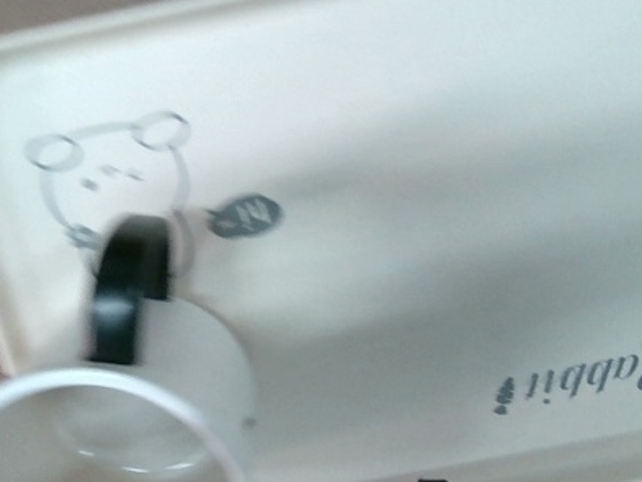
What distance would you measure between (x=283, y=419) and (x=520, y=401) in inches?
3.93

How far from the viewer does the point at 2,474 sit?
0.635ft

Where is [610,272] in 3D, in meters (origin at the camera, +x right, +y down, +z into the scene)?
(0.115, 0.013, 0.261)

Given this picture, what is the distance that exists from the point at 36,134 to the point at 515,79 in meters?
0.178

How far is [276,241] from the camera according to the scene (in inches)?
9.66

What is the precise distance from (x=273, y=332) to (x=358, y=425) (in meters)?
0.055

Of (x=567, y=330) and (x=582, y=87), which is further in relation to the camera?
(x=567, y=330)

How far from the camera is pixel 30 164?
23.0 centimetres

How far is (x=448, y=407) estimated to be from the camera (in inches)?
10.56

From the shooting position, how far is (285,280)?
0.249m

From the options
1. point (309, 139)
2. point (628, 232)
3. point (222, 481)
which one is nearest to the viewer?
point (222, 481)

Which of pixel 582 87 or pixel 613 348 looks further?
pixel 613 348

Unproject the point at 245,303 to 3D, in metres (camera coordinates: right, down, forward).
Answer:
(-0.030, 0.025, 0.250)

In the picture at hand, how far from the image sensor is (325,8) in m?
0.227

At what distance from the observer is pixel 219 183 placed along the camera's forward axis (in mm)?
238

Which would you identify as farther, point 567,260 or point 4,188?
point 567,260

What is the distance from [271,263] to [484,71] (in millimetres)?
107

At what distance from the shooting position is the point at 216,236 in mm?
243

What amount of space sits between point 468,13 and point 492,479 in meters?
0.191

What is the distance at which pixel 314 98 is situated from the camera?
0.769 ft

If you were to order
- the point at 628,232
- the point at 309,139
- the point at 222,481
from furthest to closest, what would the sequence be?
the point at 628,232
the point at 309,139
the point at 222,481

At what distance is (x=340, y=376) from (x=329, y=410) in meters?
0.016

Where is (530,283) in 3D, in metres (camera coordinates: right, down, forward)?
(0.083, 0.017, 0.259)
